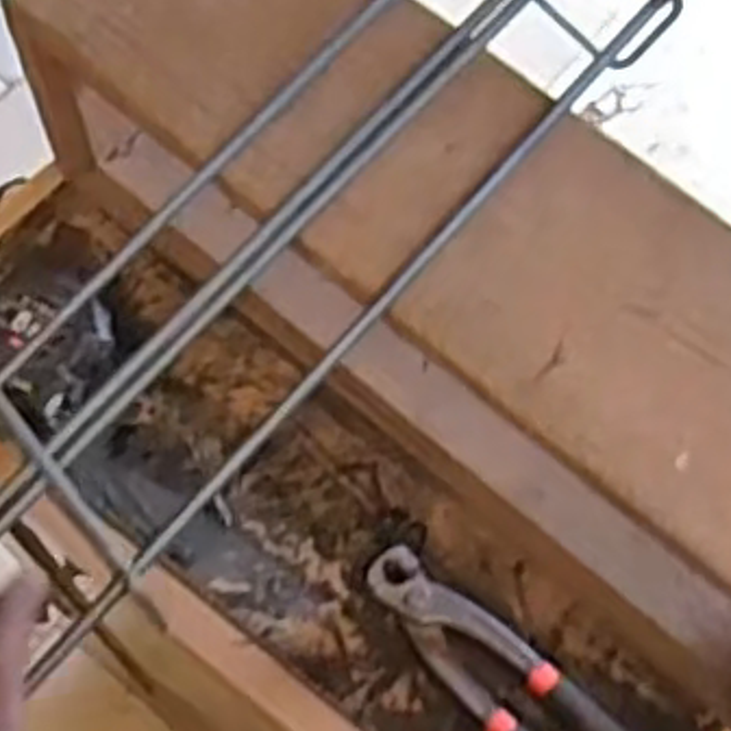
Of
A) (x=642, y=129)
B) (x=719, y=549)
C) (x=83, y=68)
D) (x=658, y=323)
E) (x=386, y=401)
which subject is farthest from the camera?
(x=642, y=129)

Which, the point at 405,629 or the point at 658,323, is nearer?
the point at 658,323

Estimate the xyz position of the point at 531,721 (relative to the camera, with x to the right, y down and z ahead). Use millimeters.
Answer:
(80, 172, 598)

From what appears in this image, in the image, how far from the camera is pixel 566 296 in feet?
1.708

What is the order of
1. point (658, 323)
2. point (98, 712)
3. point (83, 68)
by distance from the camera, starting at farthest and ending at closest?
1. point (98, 712)
2. point (83, 68)
3. point (658, 323)

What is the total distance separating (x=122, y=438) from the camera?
0.661 m

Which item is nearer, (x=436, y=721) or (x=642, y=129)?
(x=436, y=721)

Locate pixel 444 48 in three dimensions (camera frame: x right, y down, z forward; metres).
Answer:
(0.037, -0.146, 0.575)

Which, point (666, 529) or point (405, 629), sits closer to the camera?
point (666, 529)

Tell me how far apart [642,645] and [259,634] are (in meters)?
0.188

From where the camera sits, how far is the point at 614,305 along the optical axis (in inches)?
20.49

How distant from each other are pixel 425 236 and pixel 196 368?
18.9 cm

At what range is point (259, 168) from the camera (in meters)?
0.547

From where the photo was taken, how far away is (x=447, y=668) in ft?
1.961

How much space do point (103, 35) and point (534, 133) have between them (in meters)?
0.204

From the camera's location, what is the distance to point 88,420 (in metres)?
0.512

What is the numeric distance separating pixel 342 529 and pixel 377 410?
0.210ft

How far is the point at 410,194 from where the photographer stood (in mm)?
542

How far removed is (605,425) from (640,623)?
149 mm

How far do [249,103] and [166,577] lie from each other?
0.235 meters

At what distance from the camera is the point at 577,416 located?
0.502 meters

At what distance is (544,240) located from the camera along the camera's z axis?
0.530 m

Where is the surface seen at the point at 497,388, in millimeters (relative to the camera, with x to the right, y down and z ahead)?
(53, 9, 503)
